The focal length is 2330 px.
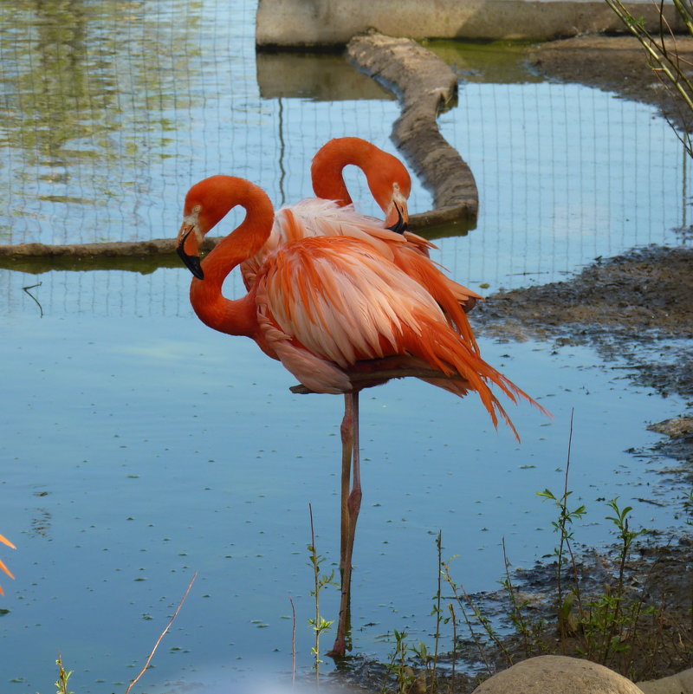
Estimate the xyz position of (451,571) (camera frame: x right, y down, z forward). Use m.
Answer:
(0.34, 0.73, 7.62)

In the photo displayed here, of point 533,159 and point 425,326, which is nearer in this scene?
point 425,326

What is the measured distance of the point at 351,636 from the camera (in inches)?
278

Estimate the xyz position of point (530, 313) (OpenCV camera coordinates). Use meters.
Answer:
(0.95, -0.17, 12.02)

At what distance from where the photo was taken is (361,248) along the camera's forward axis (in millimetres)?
7184

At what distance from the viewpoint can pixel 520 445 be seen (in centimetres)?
934

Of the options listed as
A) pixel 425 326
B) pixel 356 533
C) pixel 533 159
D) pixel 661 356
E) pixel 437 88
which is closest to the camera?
pixel 425 326

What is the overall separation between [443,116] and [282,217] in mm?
13572

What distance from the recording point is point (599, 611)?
19.6ft

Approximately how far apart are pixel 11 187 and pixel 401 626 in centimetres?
980

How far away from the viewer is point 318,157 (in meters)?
8.39

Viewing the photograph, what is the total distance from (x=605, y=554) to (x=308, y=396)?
2.87m

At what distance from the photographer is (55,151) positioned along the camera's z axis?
723 inches

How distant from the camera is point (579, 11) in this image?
28.0 m

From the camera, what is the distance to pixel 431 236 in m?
14.6

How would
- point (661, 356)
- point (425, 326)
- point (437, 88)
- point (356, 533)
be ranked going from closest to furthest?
1. point (425, 326)
2. point (356, 533)
3. point (661, 356)
4. point (437, 88)

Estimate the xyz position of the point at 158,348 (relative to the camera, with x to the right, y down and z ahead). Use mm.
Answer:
(-907, 8, 11203)

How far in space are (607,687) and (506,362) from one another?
602 centimetres

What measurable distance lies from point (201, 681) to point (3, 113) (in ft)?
48.9

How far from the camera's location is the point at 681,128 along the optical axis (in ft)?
60.8

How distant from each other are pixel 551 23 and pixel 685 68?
4.85 metres

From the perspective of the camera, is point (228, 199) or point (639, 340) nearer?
point (228, 199)
